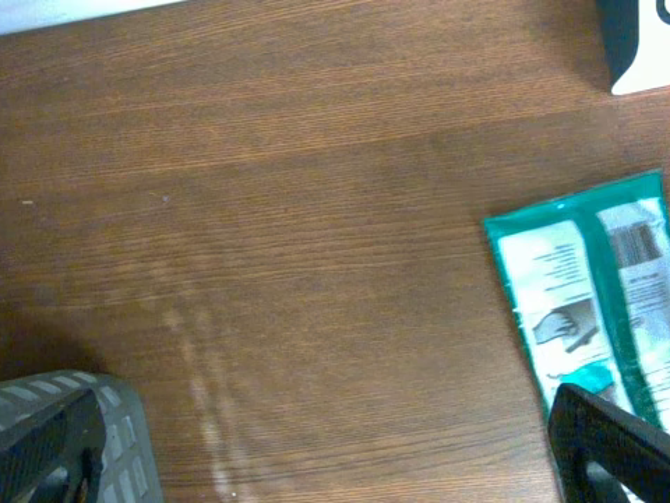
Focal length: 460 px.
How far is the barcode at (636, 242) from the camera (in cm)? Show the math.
Actual size ≈ 3.1 cm
Edge pixels: (614, 250), (652, 238)
Size in the image = sqrt((652 - 614)^2 + (250 - 238)^2) = 40 px
Depth = focal length * actual size / size in the image = 460 * 3.1 / 40 = 35.6 cm
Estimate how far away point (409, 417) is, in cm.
36.8
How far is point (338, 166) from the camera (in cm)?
38.0
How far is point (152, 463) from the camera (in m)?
0.373
